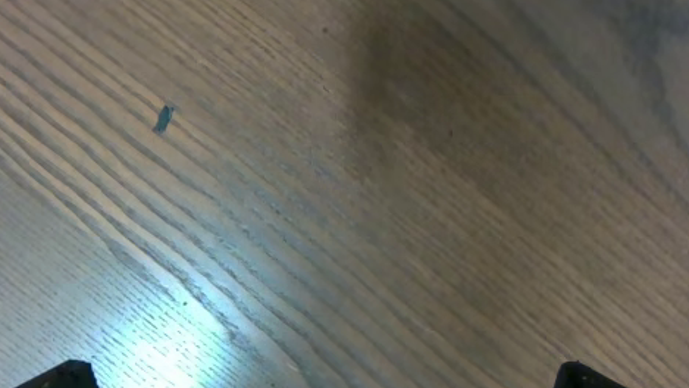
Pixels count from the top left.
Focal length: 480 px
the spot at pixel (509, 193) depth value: 10 in.
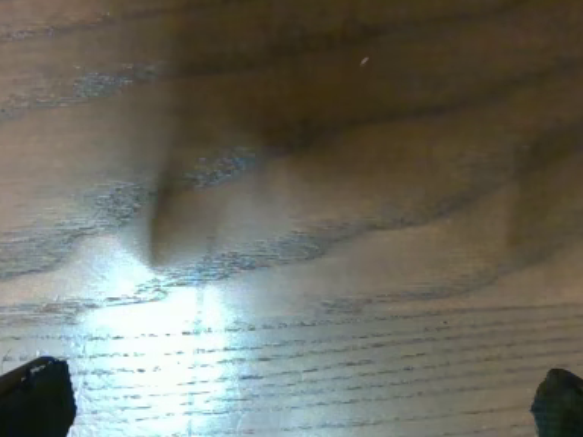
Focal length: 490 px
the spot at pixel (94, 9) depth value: 4 in.
